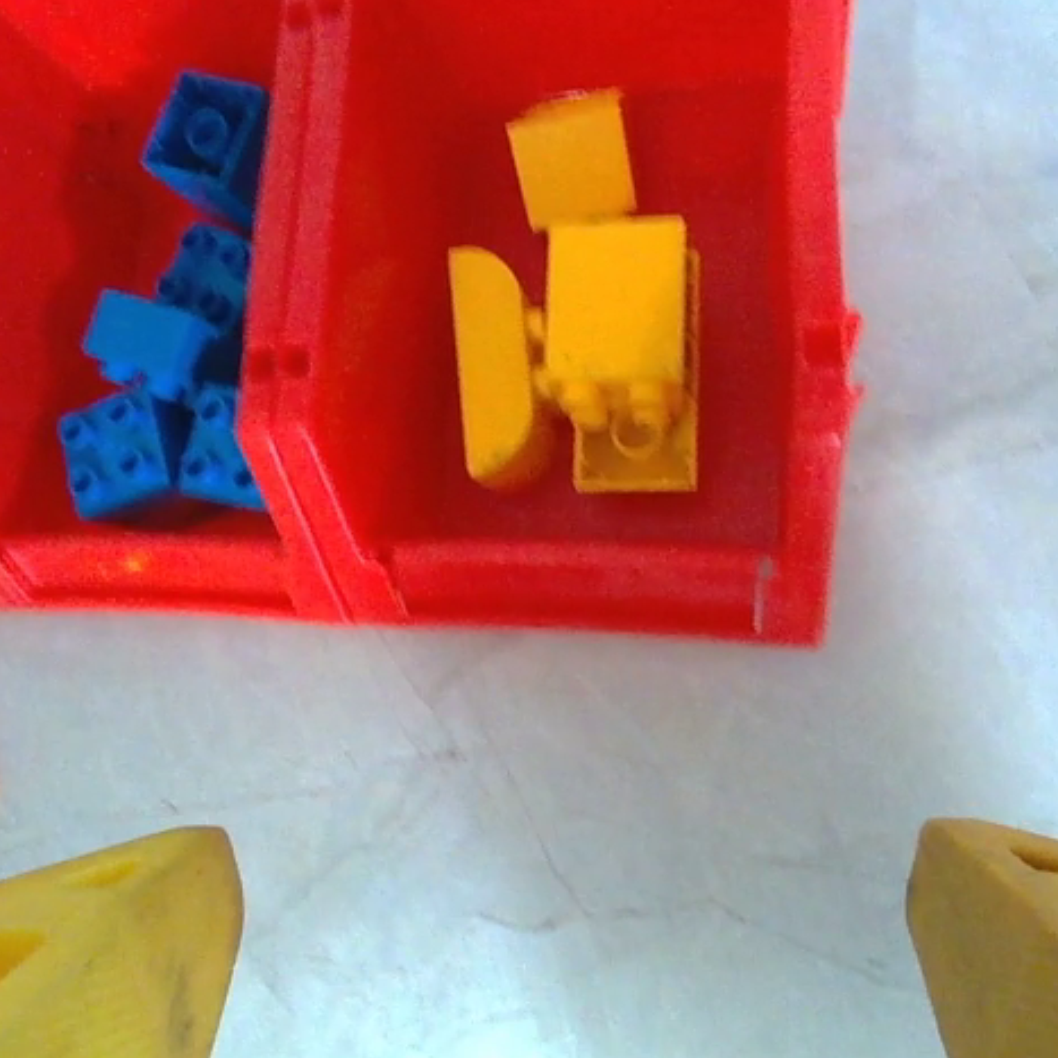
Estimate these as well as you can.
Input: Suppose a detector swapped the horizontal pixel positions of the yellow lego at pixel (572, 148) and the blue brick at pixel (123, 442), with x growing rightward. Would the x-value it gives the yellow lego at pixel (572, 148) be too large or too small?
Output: Too small
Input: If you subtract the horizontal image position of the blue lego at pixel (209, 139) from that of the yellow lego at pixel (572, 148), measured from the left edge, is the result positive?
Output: Yes
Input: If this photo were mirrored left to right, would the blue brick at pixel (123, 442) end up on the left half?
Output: No
